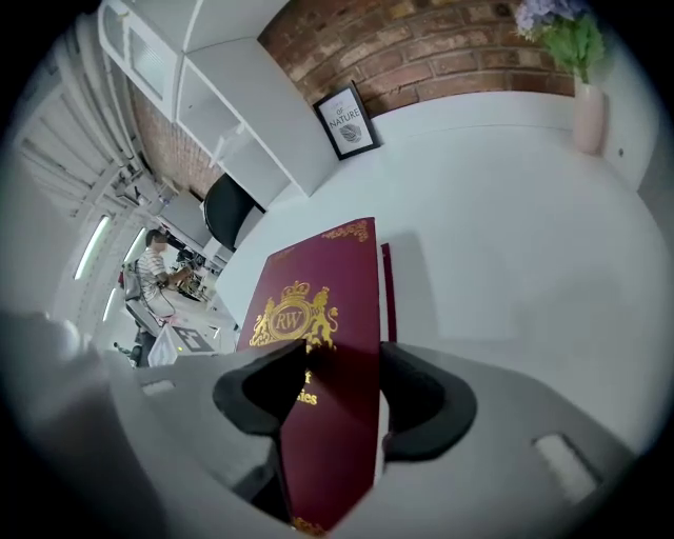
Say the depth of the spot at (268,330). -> 12.9 cm
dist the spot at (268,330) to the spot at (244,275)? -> 29.9 cm
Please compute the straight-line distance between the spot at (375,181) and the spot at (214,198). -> 56.2 cm
